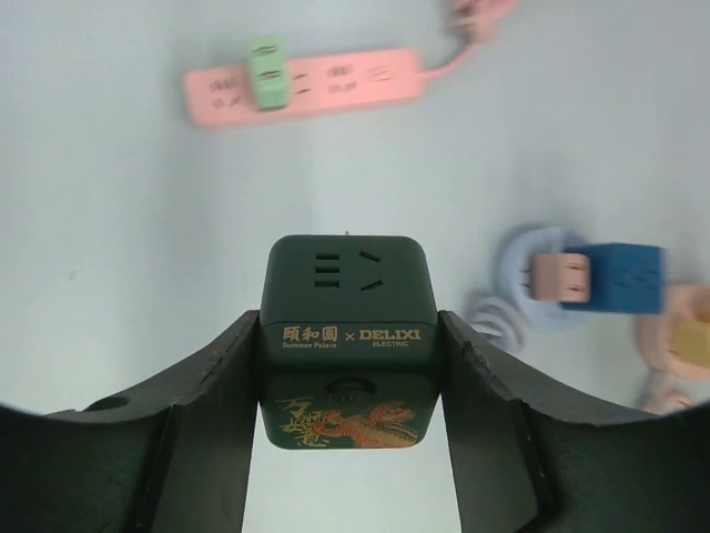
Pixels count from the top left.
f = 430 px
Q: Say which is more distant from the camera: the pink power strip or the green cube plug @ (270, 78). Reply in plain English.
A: The pink power strip, I'd say.
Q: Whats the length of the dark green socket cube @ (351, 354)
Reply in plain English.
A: 7.0 cm end to end.
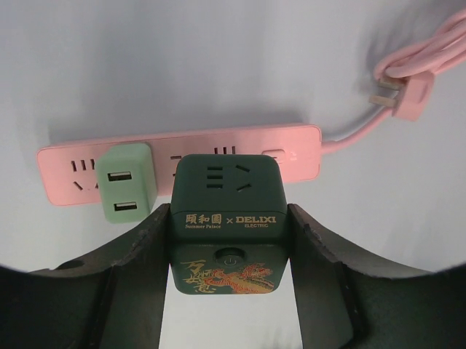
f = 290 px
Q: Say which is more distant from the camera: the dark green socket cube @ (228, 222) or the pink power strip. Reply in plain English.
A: The pink power strip, I'd say.
